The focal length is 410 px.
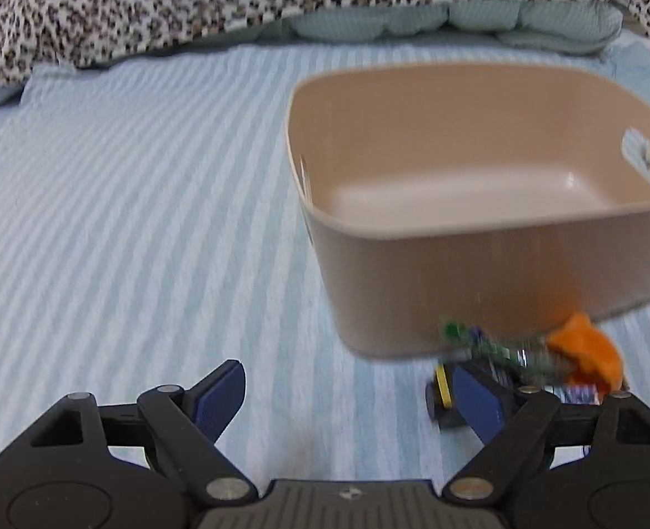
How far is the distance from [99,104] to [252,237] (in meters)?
0.45

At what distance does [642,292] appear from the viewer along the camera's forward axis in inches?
9.15

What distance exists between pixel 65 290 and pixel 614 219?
38.7cm

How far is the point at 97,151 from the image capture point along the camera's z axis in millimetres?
453

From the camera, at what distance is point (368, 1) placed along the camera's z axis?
1.959ft

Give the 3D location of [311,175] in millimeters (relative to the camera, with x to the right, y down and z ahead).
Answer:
(-11, -69, 317)

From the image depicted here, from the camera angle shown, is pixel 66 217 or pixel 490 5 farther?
pixel 490 5

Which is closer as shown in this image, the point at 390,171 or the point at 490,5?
the point at 390,171

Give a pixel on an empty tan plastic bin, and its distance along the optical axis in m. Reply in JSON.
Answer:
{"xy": [517, 272], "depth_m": 0.185}

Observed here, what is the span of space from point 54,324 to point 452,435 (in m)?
0.30

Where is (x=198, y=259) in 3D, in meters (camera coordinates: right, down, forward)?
(-0.100, -0.004, 0.318)

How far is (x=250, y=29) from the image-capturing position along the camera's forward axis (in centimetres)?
64.9

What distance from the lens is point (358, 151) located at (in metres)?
0.35

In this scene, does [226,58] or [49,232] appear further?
[226,58]

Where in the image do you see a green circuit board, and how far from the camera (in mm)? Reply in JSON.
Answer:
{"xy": [495, 350], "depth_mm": 203}

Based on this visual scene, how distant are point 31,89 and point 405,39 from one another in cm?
74.3

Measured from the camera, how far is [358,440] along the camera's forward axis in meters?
0.22

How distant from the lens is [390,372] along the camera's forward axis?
0.24 m

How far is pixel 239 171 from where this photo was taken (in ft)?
1.31
